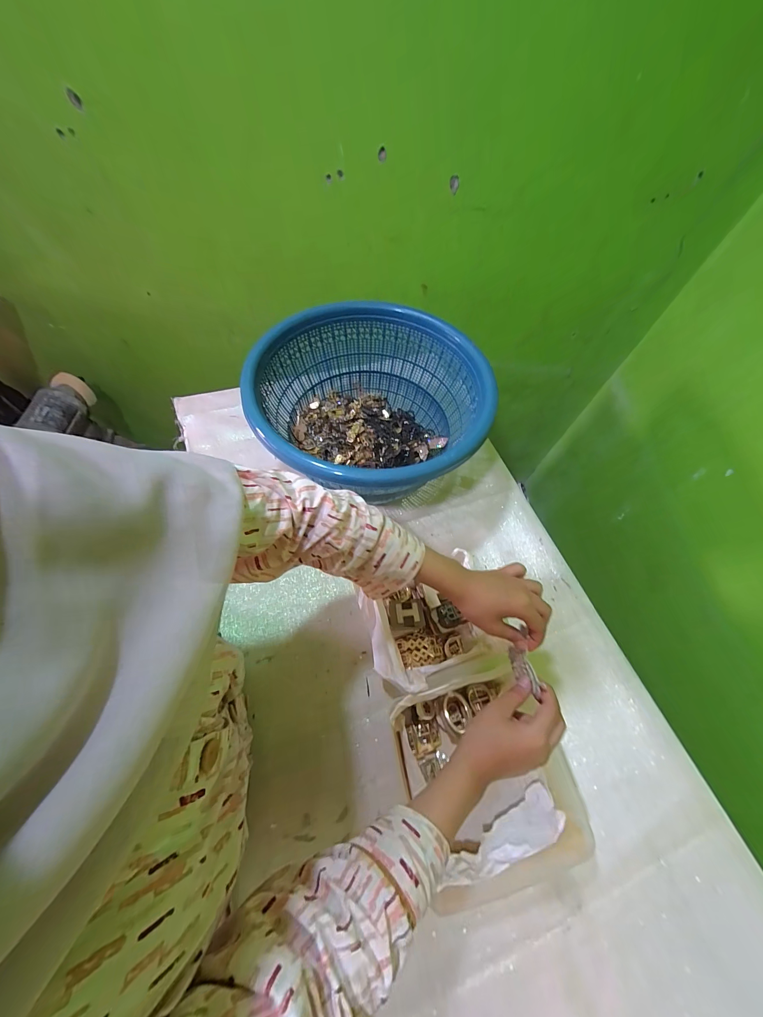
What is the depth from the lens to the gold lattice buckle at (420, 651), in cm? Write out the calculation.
Edge pixels: (399, 653), (442, 645)
Physical size across the view ~ 6.4 cm
Apparent size = sqrt((442 - 399)**2 + (653 - 645)**2) = 44 px
Focal length ~ 330 px
Distance from the camera = focal length * physical size / apparent size = 330 * 6.4 / 44 = 48.0 cm
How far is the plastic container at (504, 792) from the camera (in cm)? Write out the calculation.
Edge pixels: (451, 675), (522, 890)
Physical size across the view ~ 27.8 cm
Apparent size = sqrt((522 - 451)**2 + (890 - 675)**2) = 226 px
Distance from the camera = focal length * physical size / apparent size = 330 * 27.8 / 226 = 40.6 cm
